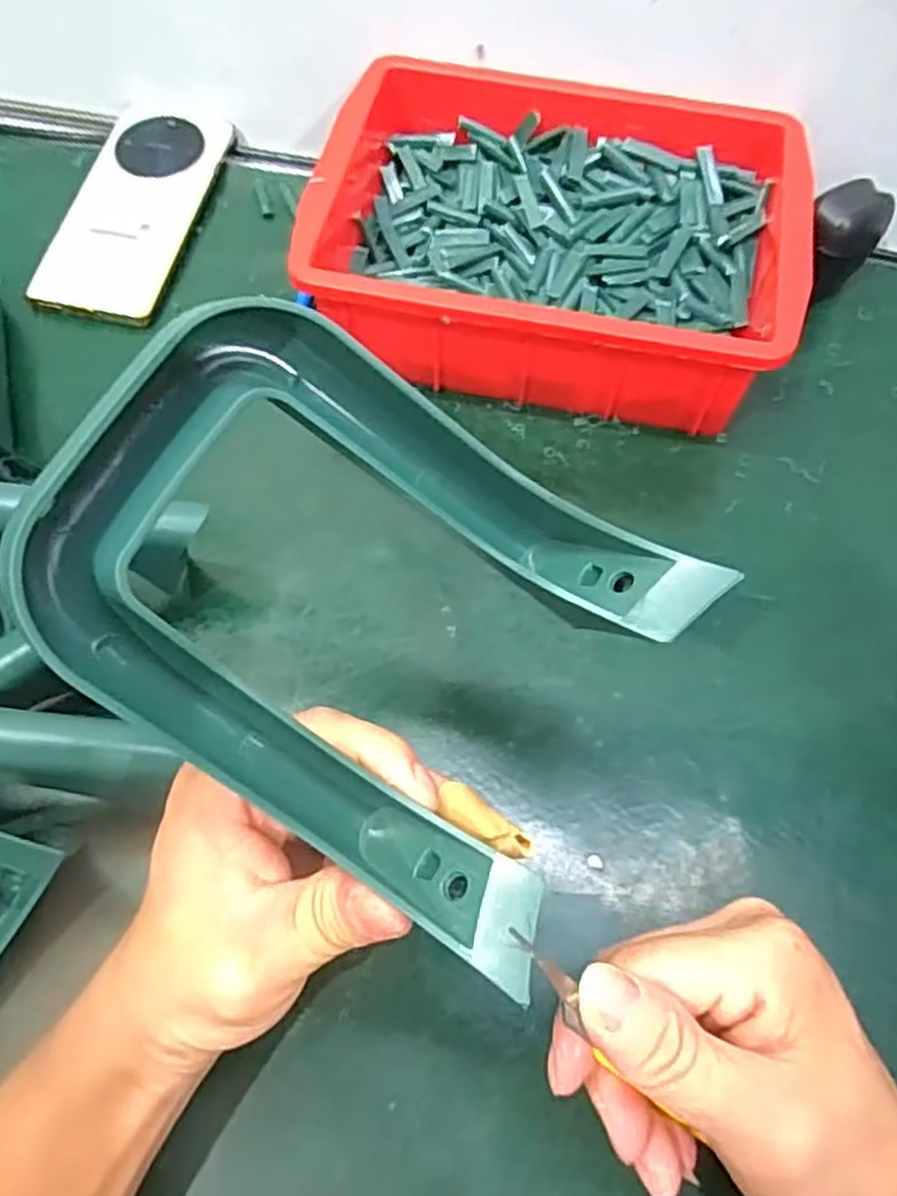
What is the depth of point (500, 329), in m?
0.398
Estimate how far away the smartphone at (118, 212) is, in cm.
47.5
